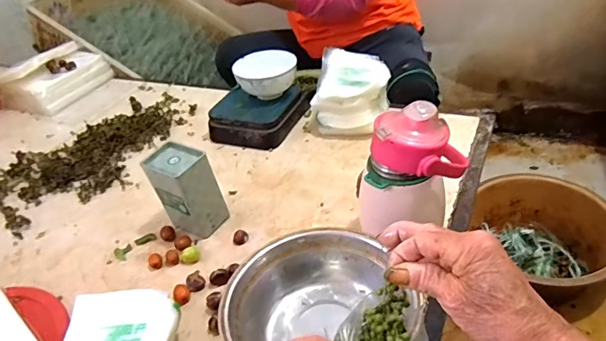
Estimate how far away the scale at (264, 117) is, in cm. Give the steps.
Edges: (208, 114), (308, 106)
Actual span: about 19.2 cm
Span in pixels = sqrt((308 - 208)^2 + (114 - 106)^2) = 100 px
Focal length: about 440 px
Distance from the camera = focal length * actual span / span in pixels = 440 * 19.2 / 100 = 84.5 cm
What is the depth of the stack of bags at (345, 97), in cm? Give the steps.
Edges: (343, 49), (343, 135)
Actual span: about 15.9 cm
Span in pixels = 135 - 49 = 86 px
Distance from the camera = focal length * actual span / span in pixels = 440 * 15.9 / 86 = 81.3 cm
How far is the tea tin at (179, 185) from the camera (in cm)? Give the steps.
Edges: (164, 143), (212, 234)
Actual span: about 14.9 cm
Span in pixels = sqrt((212 - 164)^2 + (234 - 143)^2) = 103 px
Distance from the camera = focal length * actual span / span in pixels = 440 * 14.9 / 103 = 63.7 cm
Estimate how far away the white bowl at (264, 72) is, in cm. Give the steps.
Edges: (231, 71), (297, 71)
Actual span: about 12.5 cm
Span in pixels = 297 - 231 = 66 px
Distance from the camera = focal length * actual span / span in pixels = 440 * 12.5 / 66 = 83.3 cm
